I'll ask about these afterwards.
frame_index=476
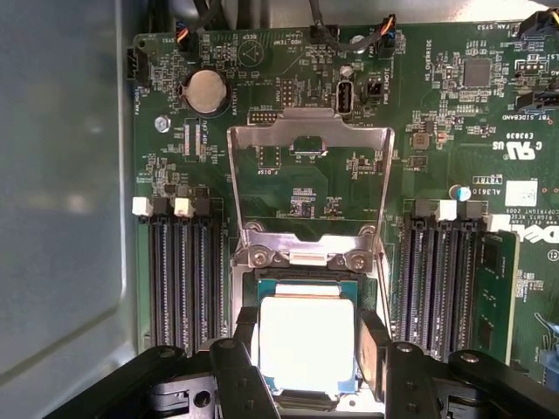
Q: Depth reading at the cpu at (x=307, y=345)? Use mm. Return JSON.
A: {"value_mm": 153}
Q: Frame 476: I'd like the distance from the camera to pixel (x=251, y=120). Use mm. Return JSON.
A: {"value_mm": 166}
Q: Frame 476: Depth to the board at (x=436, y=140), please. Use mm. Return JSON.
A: {"value_mm": 156}
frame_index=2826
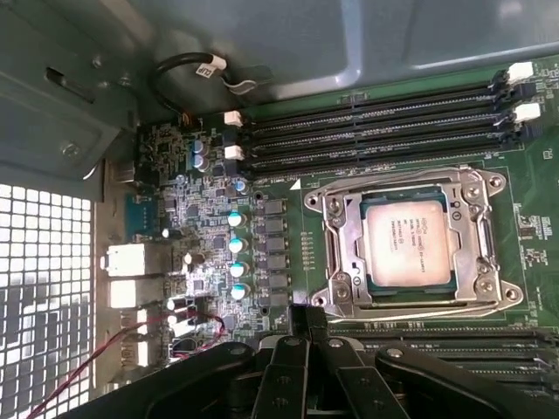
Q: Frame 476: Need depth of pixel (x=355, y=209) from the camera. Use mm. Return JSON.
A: {"value_mm": 163}
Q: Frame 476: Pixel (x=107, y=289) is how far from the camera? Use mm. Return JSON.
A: {"value_mm": 160}
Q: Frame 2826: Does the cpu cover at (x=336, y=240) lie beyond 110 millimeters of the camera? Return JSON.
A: {"value": true}
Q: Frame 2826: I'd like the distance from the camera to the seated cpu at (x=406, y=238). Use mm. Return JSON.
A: {"value_mm": 174}
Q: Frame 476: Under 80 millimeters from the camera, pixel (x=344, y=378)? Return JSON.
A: {"value": false}
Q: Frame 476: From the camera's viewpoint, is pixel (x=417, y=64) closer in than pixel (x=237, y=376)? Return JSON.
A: {"value": false}
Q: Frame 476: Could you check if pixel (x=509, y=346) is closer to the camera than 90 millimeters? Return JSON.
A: {"value": false}
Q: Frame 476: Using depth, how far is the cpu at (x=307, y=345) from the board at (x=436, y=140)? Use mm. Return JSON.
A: {"value_mm": 109}
